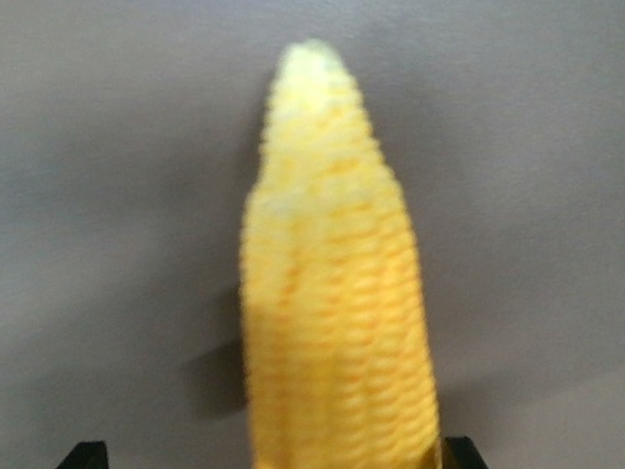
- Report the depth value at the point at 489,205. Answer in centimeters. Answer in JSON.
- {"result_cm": 14.7}
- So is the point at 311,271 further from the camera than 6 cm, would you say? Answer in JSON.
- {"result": true}
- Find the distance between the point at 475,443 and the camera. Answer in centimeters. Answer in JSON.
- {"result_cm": 16.8}
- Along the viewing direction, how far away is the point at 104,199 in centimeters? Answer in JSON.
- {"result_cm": 14.2}
